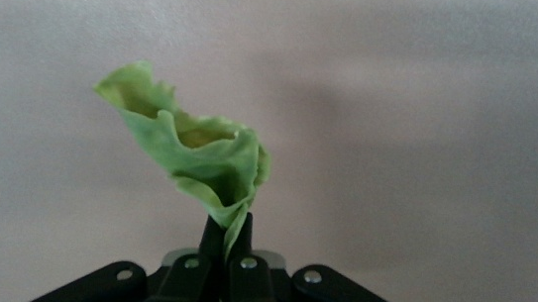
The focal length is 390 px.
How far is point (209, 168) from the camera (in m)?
0.13
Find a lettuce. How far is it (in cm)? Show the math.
Position in the image: (194, 153)
Endpoints: (136, 62), (249, 206)
Span in the image = √((249 - 136)² + (206 - 62)²) = 183 px
Physical span ≈ 6.2 cm
Depth = focal length × physical span / span in the image = 390 × 6.2 / 183 = 13.2 cm
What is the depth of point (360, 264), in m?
0.26
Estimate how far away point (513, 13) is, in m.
0.22
